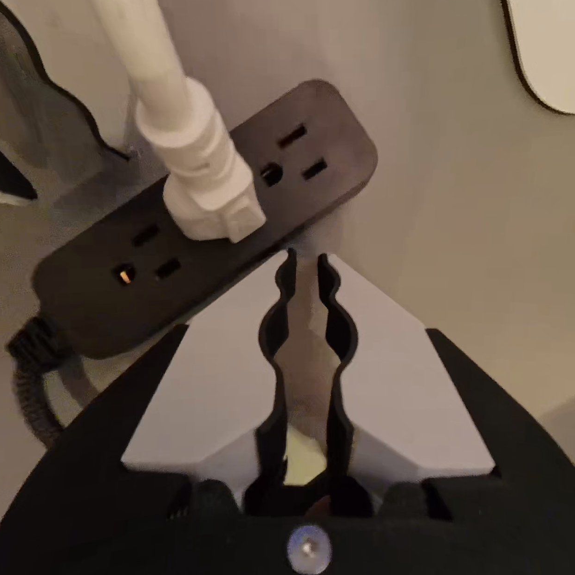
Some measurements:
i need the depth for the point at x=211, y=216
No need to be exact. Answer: The camera is 10 centimeters from the point at x=211, y=216.
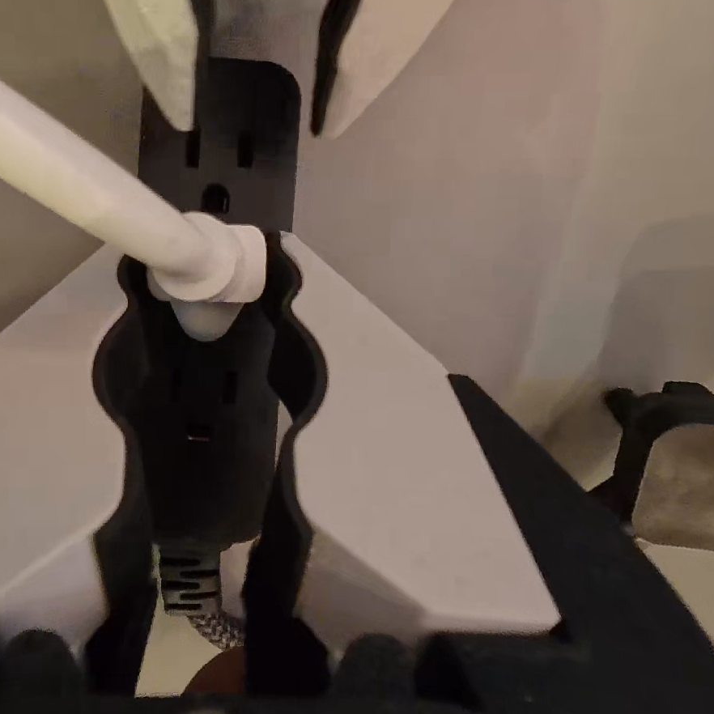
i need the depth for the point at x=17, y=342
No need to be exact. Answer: The camera is 9 centimeters from the point at x=17, y=342.
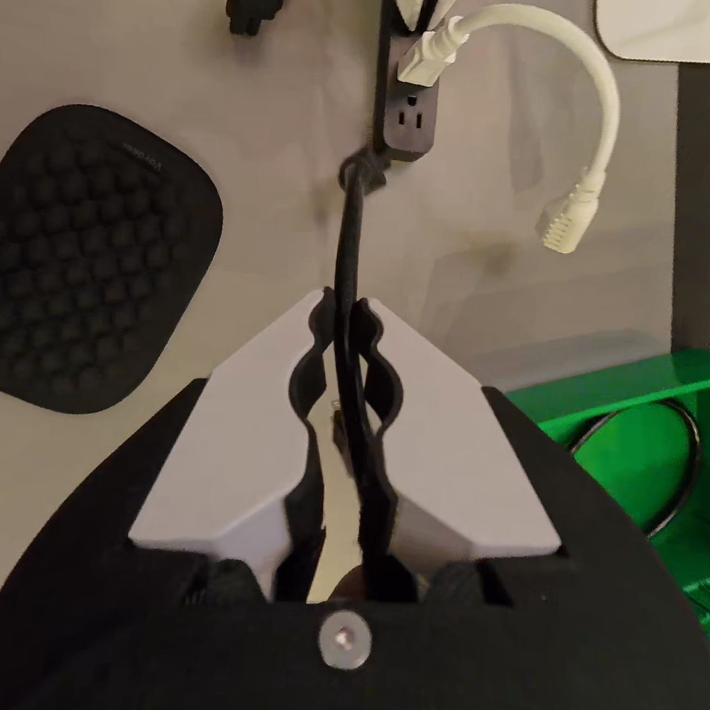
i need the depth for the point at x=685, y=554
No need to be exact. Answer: The camera is 42 centimeters from the point at x=685, y=554.
